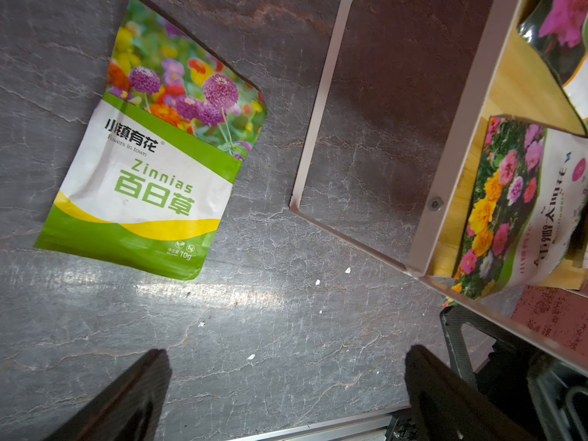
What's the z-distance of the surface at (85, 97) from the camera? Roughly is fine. 17 centimeters
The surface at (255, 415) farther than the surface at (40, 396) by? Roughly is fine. 12 centimeters
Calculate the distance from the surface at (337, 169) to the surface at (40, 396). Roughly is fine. 34 centimeters
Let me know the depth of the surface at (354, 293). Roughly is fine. 35 centimeters
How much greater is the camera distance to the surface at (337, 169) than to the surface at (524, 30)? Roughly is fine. 17 centimeters
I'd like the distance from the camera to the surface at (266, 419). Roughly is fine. 34 centimeters
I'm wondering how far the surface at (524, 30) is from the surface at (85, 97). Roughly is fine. 26 centimeters
